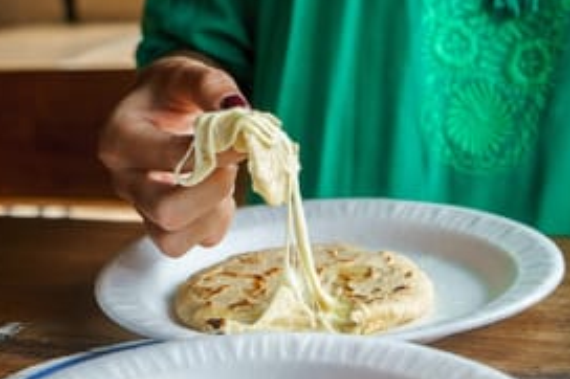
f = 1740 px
How far does the white plate at (x=422, y=233) extend at its longest? A rough figure will do. -> 22 cm
If you stretched a string from the white plate at (x=422, y=233) straight to the stretched cheese at (x=273, y=191), how long would it be? A rough figure will do. -> 11 cm
Work out how long the stretched cheese at (x=273, y=191) is. A rough figure will do. -> 11 cm
Range to the white plate at (x=422, y=233)? A rough figure will do. -> 89 cm
